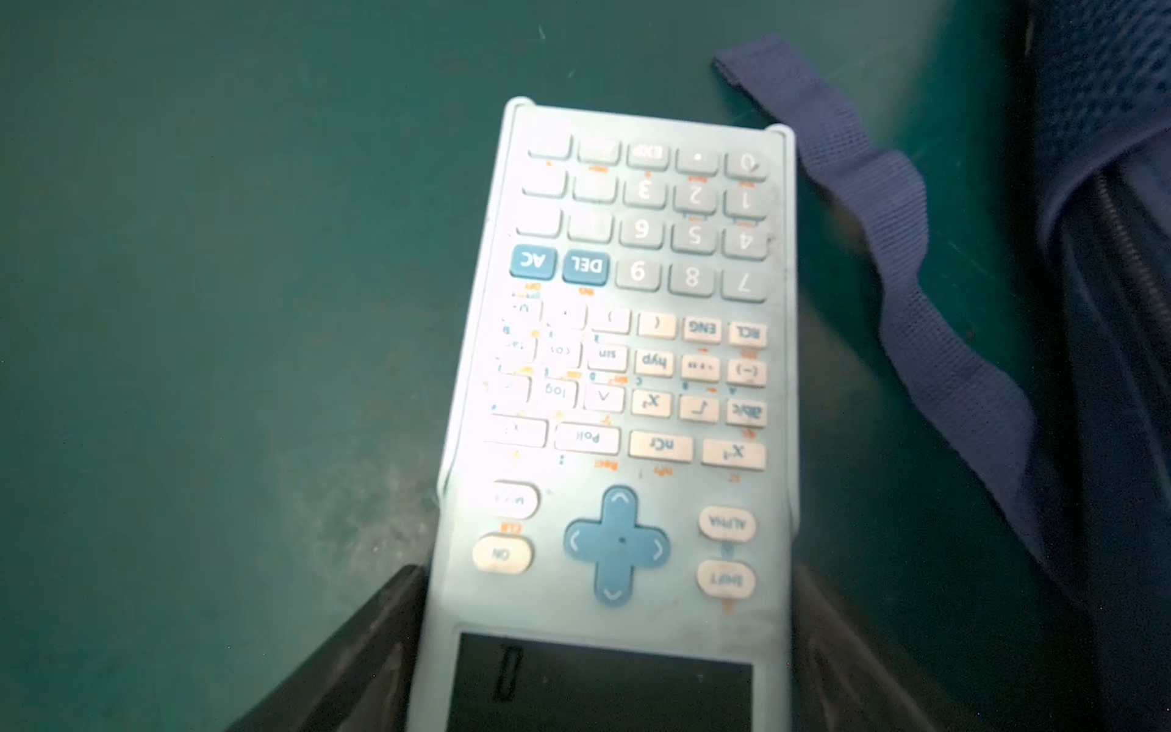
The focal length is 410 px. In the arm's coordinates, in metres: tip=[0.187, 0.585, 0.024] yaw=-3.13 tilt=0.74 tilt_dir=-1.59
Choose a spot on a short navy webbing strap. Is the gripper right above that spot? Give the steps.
Short navy webbing strap: at (965, 394)
Spot straight below the gripper: (592, 589)
Offset right in the image ~ 0.101 m
Offset up in the image ~ 0.043 m
Image right, in the arm's axes = (cos(yaw), sin(yaw)) = (cos(-3.13), sin(-3.13)) = (-1.000, -0.012)
Image up, in the arm's axes = (-sin(yaw), cos(yaw)) = (0.012, -1.000)
Move = offset right * image right + offset up * image up = 0.101 * (-1.000, -0.012) + 0.043 * (0.012, -1.000) = (-0.100, -0.044) m
Target = tip + move = (0.187, 0.585) + (-0.100, -0.044) = (0.087, 0.541) m
Distance to move = sqrt((-0.100)**2 + (-0.044)**2) = 0.109 m
Lined up (within 0.02 m)? 0.109 >= 0.02, so no
